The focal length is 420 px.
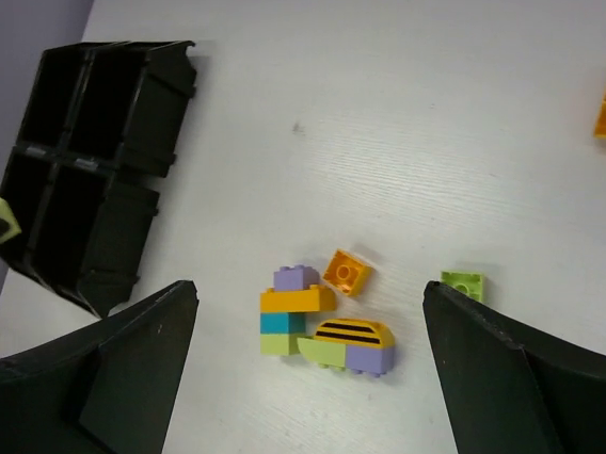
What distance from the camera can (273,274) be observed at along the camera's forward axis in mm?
432

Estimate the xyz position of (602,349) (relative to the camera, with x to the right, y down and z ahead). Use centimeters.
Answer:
(20.8, 8.5, 28.5)

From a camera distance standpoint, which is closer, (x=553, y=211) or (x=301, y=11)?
(x=553, y=211)

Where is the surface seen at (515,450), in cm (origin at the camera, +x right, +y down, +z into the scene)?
(4.2, 4.4, 8.1)

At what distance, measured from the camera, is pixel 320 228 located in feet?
1.356

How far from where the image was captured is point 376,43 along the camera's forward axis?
0.418 metres

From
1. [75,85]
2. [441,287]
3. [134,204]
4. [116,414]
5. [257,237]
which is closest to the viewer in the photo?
[116,414]

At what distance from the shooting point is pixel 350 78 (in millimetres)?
426

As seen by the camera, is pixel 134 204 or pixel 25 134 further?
pixel 25 134

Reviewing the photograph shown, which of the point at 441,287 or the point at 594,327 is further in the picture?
the point at 594,327

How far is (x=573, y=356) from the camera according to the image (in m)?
0.078

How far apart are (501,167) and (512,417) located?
0.297m

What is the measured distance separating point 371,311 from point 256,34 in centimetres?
35.2

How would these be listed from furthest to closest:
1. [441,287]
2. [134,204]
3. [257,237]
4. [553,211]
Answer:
[134,204] → [257,237] → [553,211] → [441,287]

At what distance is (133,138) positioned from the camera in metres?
0.477

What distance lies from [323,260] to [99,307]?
0.921 ft

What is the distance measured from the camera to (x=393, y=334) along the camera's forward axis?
360mm

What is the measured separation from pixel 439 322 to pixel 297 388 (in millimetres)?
297

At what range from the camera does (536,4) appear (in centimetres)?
34.8

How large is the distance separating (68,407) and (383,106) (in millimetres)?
379

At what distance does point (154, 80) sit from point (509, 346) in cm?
49.3

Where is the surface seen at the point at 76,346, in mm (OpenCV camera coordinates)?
(-48, 25, 88)

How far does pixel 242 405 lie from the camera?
1.388 feet
